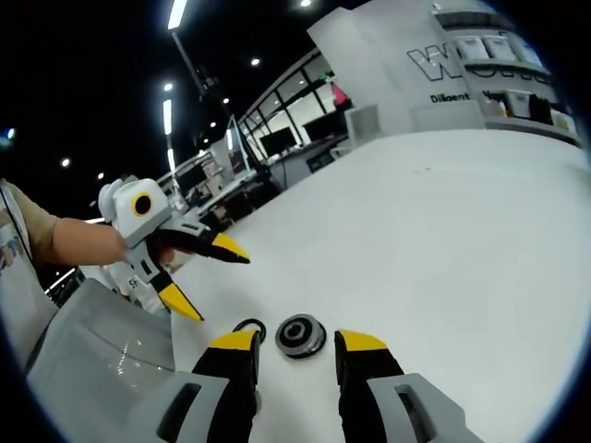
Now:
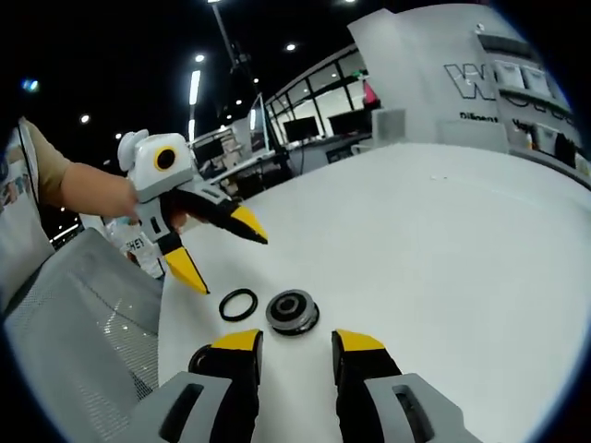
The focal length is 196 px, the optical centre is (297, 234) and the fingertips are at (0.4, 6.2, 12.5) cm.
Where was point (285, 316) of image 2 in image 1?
[294, 341]
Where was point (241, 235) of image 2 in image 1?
[226, 260]
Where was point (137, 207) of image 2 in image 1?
[127, 252]
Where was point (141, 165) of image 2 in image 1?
[122, 214]
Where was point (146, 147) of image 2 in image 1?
[123, 197]
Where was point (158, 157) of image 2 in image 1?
[135, 204]
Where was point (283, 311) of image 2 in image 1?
[291, 337]
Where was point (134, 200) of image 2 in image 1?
[123, 247]
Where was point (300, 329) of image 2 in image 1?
[310, 350]
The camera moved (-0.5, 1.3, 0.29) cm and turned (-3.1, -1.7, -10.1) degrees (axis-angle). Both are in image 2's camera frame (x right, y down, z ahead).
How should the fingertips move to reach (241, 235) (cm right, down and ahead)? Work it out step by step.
In image 1: (226, 260)
Lens distortion: too large to triangulate
Depth by eye ≈ 20.9 cm
Right of the camera ≈ -6.2 cm
Down from the camera ≈ 0.2 cm
From the fingertips = (right, down, depth) - fingertips = (-6.2, 0.2, 20.9) - (0.4, 6.2, 12.5) = (-6.6, -6.0, 8.4) cm
Between the fingers? no
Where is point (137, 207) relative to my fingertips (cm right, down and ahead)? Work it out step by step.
In image 1: (127, 252)
Lens distortion: too large to triangulate
Depth by eye ≈ 16.1 cm
Right of the camera ≈ -17.8 cm
Down from the camera ≈ -3.0 cm
From the fingertips = (right, down, depth) - fingertips = (-17.8, -3.0, 16.1) - (0.4, 6.2, 12.5) = (-18.2, -9.2, 3.6) cm
Between the fingers? no
